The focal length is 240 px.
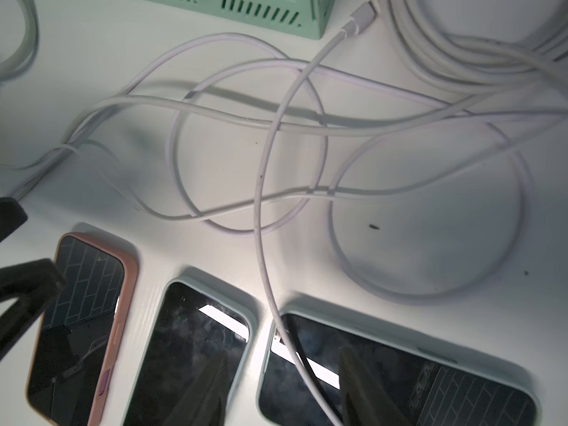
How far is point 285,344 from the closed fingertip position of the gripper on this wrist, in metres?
0.070

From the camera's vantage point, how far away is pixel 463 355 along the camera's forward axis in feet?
0.475

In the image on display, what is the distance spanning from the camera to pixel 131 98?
19.3 centimetres

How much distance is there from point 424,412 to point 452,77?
190 millimetres

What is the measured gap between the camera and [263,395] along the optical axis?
0.535 ft

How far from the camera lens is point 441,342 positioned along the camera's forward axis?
147 millimetres

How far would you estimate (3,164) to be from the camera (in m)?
0.221

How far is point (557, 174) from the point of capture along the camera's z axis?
140mm

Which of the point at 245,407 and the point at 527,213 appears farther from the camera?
the point at 245,407

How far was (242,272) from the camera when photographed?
0.174 meters

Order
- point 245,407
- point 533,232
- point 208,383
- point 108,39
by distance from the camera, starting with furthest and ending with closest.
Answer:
1. point 108,39
2. point 245,407
3. point 533,232
4. point 208,383

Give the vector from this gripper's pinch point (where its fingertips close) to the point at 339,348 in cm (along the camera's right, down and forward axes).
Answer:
(3.8, 2.8, 5.9)

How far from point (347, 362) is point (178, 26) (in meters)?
0.242

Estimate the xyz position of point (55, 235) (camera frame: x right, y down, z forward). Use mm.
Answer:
(-206, 19, 208)

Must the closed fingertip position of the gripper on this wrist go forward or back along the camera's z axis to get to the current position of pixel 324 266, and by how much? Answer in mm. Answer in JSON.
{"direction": "forward", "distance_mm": 69}

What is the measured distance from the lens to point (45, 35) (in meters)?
0.220

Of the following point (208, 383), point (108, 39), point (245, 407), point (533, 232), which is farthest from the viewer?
point (108, 39)

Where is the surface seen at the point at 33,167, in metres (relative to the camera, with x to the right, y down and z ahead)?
(-0.231, -0.039, 0.215)

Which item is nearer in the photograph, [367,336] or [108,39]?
[367,336]

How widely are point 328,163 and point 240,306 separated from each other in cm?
11.1

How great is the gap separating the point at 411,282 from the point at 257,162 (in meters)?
0.126

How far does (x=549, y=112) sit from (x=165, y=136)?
0.250m

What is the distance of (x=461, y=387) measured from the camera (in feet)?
0.451

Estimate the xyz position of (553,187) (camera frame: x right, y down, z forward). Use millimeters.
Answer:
(152, -14, 140)

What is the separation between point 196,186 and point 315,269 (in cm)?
10.7

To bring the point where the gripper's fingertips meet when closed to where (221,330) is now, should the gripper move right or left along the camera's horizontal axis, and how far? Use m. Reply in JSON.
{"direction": "left", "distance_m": 0.043}

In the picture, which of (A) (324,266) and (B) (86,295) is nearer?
(A) (324,266)
